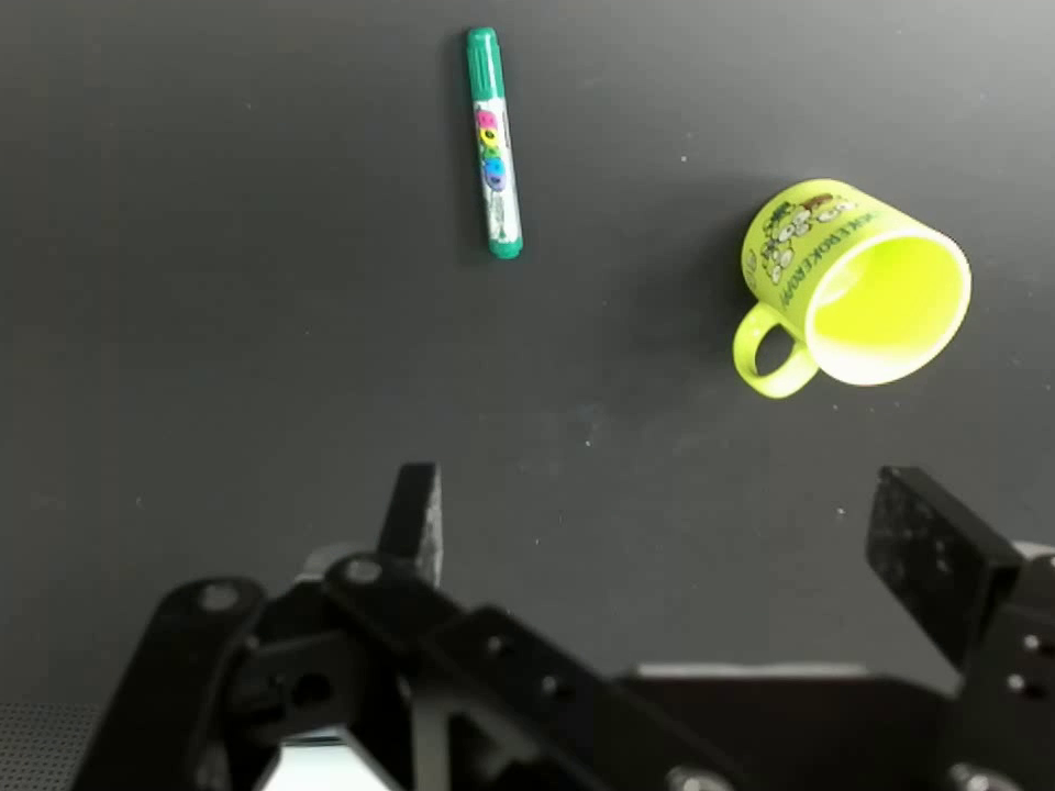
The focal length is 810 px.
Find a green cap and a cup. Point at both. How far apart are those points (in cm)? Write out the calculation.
Green cap: pixel (484, 51), depth ≈ 40.5 cm
Cup: pixel (864, 311), depth ≈ 47.8 cm
Gap in the image plane ≈ 25.5 cm
Depth gap = 47.8 - 40.5 = 7.3 cm
Total distance = √(gap in the image plane² + depth gap²) = √(25.5² + 7.3²) = 26.5 cm
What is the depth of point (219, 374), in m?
0.491
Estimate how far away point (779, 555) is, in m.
0.627
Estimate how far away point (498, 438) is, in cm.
53.9
